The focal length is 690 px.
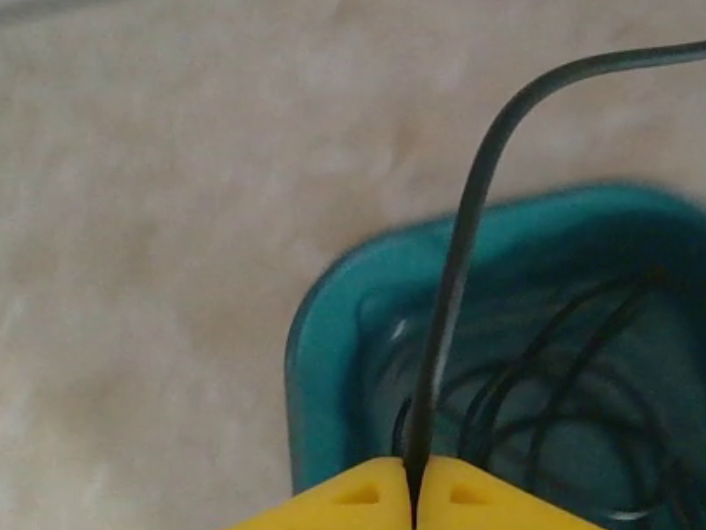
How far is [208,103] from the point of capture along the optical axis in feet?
1.29

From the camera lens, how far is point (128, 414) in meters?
0.32

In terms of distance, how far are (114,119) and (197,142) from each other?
5.9 centimetres

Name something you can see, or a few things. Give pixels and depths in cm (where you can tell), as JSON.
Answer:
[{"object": "teal tray", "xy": [321, 346], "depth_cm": 24.6}, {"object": "black cable", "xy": [466, 225]}]

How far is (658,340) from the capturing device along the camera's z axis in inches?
10.63

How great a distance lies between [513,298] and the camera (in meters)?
0.28

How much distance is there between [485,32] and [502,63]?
2.5 cm

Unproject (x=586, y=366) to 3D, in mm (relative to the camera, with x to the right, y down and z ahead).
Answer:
(96, 42, 275)

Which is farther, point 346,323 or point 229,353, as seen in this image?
point 229,353

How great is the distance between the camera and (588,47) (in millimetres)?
347

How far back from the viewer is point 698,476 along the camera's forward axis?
247 mm

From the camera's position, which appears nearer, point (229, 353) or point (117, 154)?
point (229, 353)

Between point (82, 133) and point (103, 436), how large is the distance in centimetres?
18.1

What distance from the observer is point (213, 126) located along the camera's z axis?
384 millimetres

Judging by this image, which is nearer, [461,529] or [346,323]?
[461,529]

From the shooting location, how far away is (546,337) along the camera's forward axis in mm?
282

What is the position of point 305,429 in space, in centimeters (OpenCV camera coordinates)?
(-1.5, 5.4, 22.9)

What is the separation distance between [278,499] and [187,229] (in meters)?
0.14
